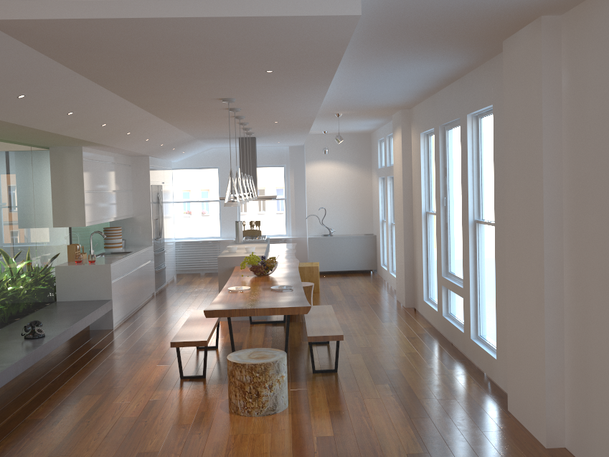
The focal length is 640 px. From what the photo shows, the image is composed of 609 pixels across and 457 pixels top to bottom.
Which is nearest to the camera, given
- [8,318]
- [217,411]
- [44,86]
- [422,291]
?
[44,86]

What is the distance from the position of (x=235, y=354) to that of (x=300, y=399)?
646 millimetres

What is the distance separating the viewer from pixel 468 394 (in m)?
5.08

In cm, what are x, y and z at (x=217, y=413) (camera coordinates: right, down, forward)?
(-66, 140, 487)

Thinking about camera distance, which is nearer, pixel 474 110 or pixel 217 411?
pixel 217 411

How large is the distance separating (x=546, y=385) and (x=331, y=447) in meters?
1.43

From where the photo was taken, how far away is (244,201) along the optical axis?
6.62 m

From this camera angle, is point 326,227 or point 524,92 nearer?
point 524,92

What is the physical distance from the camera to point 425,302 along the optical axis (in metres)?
8.04

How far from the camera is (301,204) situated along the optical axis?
1296 centimetres

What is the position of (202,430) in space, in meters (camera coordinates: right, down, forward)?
(-0.72, 1.42, 4.55)

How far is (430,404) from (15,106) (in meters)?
3.81

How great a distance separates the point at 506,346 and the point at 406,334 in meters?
2.19

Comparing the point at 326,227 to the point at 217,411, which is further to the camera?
the point at 326,227

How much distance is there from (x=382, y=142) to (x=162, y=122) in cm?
500

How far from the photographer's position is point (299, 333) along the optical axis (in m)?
7.39

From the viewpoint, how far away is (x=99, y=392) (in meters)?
5.48

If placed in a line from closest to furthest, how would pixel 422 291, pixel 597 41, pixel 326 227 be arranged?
pixel 597 41 → pixel 422 291 → pixel 326 227

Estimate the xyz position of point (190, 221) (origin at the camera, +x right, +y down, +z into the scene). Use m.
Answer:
(-2.33, -0.15, 13.10)

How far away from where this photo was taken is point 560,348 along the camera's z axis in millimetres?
3979

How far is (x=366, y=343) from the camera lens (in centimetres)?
685

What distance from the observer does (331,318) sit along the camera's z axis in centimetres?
634

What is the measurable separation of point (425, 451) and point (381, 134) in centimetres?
770
